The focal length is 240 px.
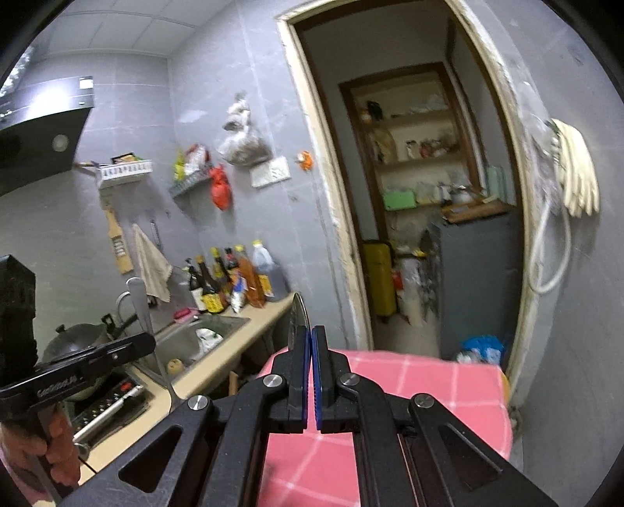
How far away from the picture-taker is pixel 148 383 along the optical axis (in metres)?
0.541

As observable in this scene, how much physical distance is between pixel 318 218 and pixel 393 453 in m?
0.833

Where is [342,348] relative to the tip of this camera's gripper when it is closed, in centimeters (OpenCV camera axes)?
(14.8, 29.2, 86.5)

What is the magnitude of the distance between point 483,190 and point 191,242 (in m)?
1.839

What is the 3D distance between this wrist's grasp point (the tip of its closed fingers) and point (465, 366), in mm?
420

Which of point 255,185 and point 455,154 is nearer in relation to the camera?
point 255,185

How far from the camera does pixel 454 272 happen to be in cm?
100.0

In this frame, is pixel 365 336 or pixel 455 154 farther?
pixel 455 154

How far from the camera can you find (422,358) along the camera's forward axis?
437mm

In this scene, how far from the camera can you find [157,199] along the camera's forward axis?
92.6 cm

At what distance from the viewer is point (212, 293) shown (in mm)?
940

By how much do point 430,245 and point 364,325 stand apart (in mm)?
930

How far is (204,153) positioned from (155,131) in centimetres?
35.4

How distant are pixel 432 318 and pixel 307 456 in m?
1.726

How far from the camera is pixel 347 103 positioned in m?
1.611

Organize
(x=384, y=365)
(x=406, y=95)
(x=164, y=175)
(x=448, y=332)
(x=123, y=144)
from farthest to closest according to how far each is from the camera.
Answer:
(x=406, y=95), (x=448, y=332), (x=164, y=175), (x=123, y=144), (x=384, y=365)

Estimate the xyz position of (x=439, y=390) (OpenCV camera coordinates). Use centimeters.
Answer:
(23.6, 21.3, 34.5)

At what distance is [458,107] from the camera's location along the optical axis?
1.215 meters

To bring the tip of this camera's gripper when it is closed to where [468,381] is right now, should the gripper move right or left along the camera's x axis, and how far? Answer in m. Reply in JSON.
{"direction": "right", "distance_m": 0.296}

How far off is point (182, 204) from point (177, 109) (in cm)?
55.8

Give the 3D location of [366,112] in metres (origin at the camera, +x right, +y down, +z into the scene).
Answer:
(0.486, -1.329, 1.621)

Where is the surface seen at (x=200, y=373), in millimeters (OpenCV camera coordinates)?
(-299, 281, 574)

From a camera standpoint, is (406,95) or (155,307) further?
(406,95)

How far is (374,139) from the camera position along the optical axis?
5.625 feet

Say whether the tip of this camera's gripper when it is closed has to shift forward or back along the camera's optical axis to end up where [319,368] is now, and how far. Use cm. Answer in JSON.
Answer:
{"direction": "back", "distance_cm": 4.4}

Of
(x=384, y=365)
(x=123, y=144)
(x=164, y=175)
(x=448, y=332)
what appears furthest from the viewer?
(x=448, y=332)

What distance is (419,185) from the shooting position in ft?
5.740
